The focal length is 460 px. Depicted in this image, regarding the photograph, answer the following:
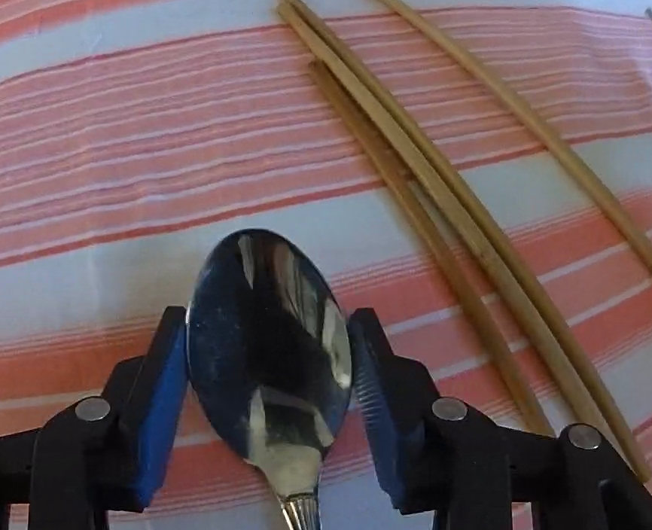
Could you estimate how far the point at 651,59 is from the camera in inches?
8.03

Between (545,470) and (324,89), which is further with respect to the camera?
(324,89)

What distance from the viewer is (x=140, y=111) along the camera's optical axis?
0.149 meters

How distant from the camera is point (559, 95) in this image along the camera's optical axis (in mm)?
176

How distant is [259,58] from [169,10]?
0.050 meters

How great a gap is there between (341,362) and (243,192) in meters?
0.064

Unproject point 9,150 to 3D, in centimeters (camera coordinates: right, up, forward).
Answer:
(-11.4, 3.9, 13.7)

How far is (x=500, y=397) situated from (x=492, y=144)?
9.0cm

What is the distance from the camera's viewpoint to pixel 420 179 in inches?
5.86

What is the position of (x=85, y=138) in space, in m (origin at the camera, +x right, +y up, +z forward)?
(-0.083, 0.043, 0.142)

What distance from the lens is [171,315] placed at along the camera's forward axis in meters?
0.112

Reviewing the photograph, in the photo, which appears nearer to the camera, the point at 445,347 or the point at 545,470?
the point at 545,470

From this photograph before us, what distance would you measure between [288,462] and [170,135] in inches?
4.32

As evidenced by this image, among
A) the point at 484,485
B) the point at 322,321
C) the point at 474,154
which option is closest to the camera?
the point at 484,485

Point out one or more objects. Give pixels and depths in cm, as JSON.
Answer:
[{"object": "striped cloth", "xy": [7, 156], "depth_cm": 13.6}, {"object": "steel spoon", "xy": [271, 351], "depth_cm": 10.3}]

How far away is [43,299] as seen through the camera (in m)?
0.121

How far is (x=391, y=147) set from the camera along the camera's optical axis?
0.501 ft

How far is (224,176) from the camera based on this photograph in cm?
14.3
